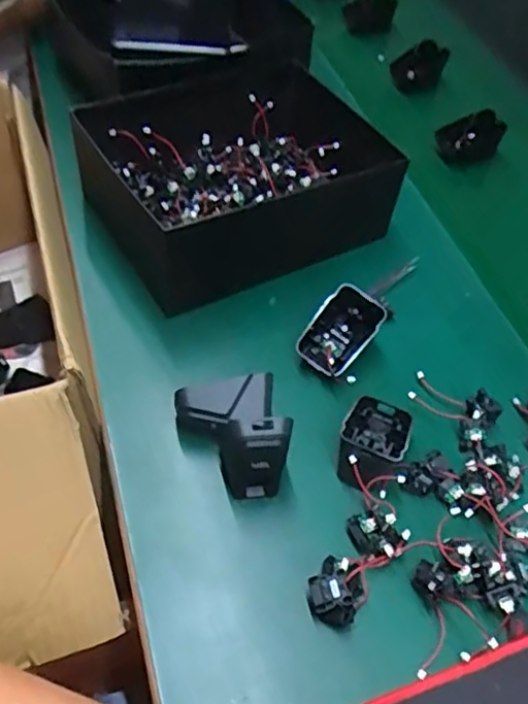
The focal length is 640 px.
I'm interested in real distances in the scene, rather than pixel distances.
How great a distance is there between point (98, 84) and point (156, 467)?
15.78 inches

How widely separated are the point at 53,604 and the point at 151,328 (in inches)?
8.78

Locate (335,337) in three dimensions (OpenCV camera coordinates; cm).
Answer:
(5.7, -1.1, 50.7)

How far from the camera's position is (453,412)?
475 mm

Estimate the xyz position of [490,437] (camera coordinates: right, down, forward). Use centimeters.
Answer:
(16.6, 6.3, 46.5)

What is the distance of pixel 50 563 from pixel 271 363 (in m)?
0.22

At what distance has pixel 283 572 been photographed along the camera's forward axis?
412 mm

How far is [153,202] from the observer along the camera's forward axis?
57.9 cm

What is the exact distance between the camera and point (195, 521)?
42.4 cm

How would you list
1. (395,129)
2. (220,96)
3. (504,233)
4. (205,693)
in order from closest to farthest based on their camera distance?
(205,693)
(220,96)
(395,129)
(504,233)

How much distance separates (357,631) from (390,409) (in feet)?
0.52

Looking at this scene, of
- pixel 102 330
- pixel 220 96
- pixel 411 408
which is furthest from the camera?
pixel 220 96

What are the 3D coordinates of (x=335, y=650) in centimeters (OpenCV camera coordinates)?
(4.3, 18.1, 38.0)

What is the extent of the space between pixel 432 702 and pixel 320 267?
352mm

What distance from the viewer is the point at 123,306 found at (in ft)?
1.81

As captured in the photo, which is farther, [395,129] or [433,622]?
[395,129]

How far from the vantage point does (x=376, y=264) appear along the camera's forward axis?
578mm

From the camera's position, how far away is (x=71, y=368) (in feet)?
1.36

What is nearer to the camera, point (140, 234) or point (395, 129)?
point (140, 234)

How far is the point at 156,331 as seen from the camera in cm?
53.0

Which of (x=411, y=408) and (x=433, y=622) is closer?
(x=433, y=622)

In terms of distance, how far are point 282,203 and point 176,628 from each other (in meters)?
0.31

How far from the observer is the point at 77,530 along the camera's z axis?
0.42m
